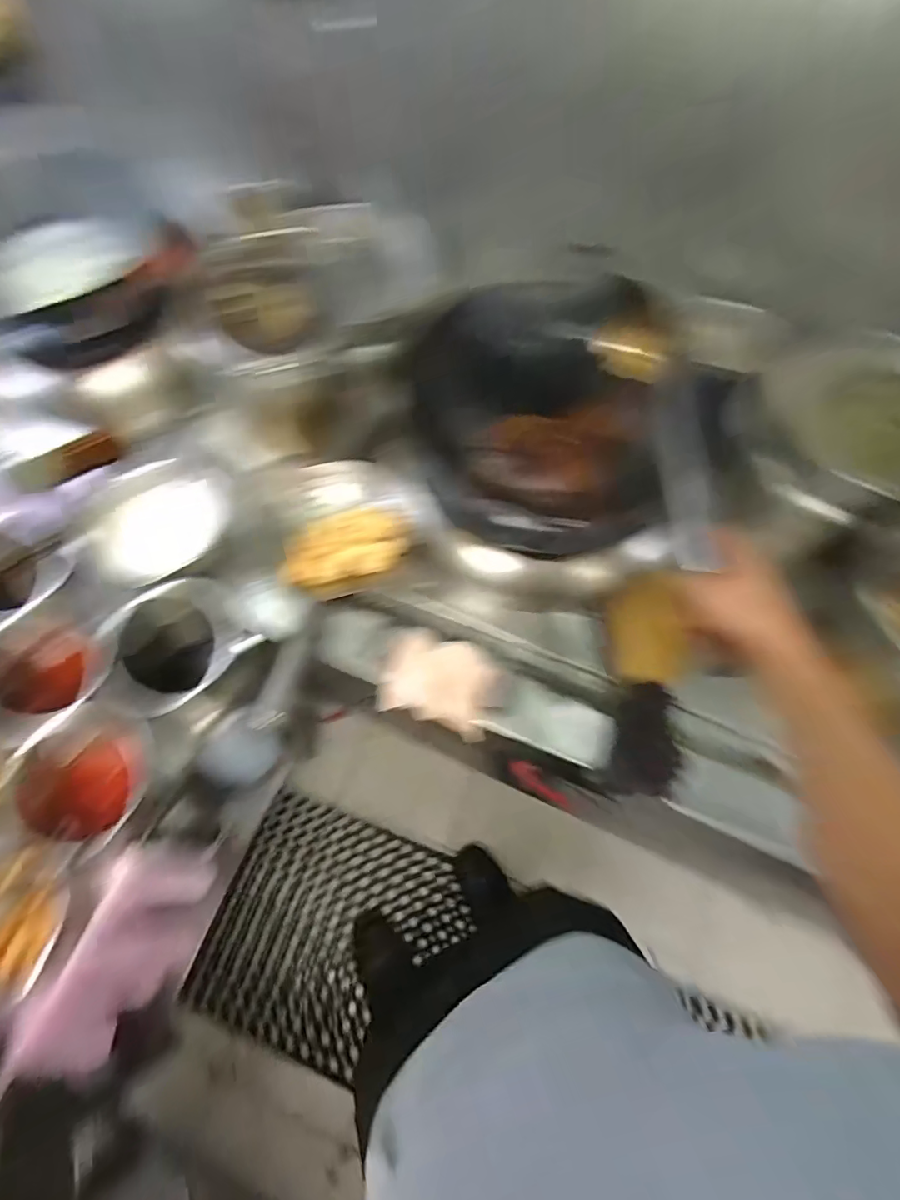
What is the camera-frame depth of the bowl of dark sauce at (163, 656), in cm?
66.7
